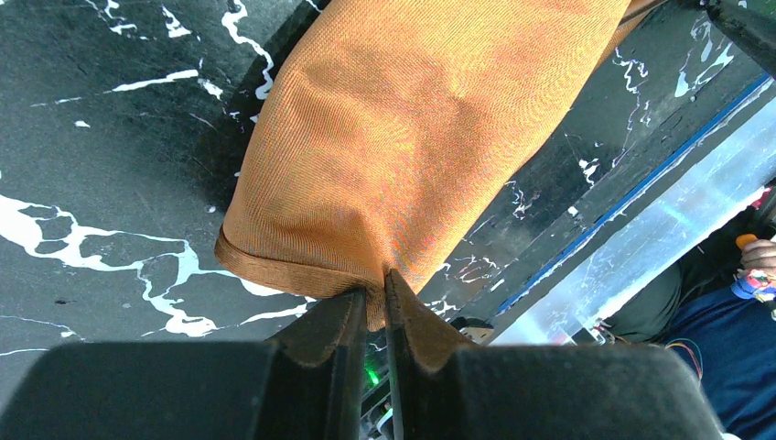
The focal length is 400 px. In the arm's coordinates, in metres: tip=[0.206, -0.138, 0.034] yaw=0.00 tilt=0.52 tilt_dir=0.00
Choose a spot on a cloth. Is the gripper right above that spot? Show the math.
Cloth: at (424, 92)
Going straight down, the gripper lands at: (350, 235)
Gap right in the image ≈ 0.019 m
Gap up in the image ≈ 0.067 m
Image right, in the arm's axes = (cos(yaw), sin(yaw)) = (cos(0.00), sin(0.00)) = (1.000, 0.000)
Image up, in the arm's axes = (-sin(yaw), cos(yaw)) = (0.000, 1.000)
Move = gap right · image right + gap up · image up = 0.019 · (1.000, 0.000) + 0.067 · (0.000, 1.000) = (0.019, 0.067) m
Goal = tip + move = (0.206, -0.138) + (0.019, 0.067) = (0.225, -0.071) m
Length of the move = √(0.019² + 0.067²) = 0.070 m
Lined up (within 0.02 m)? 0.070 ≥ 0.02, so no
